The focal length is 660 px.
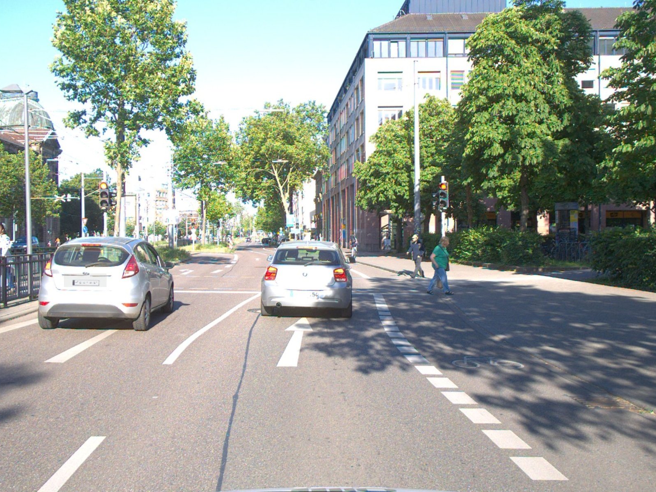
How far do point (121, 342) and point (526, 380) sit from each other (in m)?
5.57

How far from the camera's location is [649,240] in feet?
59.0

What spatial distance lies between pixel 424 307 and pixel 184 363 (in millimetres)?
7621

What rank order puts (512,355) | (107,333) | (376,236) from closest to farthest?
1. (512,355)
2. (107,333)
3. (376,236)

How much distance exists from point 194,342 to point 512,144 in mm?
24407

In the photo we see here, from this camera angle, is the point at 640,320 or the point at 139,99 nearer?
the point at 640,320

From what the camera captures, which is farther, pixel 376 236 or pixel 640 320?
pixel 376 236

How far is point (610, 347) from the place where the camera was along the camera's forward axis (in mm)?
9380

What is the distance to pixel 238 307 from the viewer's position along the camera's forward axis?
14.2 m

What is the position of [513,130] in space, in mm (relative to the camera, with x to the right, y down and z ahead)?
(7709, -4590, 27712)

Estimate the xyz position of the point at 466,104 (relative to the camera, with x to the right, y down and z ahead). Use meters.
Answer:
(6.18, -5.99, 29.62)

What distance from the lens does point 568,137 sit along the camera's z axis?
28.3 metres

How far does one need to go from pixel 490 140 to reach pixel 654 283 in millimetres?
11881

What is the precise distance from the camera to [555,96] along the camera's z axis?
28107mm

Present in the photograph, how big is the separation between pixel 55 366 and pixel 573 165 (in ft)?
81.2

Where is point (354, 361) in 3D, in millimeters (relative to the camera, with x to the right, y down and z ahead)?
(328, 1397, 8394)

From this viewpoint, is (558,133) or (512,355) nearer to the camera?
(512,355)

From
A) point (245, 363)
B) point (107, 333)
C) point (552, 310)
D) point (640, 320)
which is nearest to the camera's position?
point (245, 363)

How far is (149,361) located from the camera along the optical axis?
8251 mm

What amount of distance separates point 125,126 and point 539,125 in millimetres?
18313

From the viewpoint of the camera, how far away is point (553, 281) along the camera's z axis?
21.3 meters

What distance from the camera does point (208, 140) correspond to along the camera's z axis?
217 feet

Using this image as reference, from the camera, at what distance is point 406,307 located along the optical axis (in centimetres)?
1472
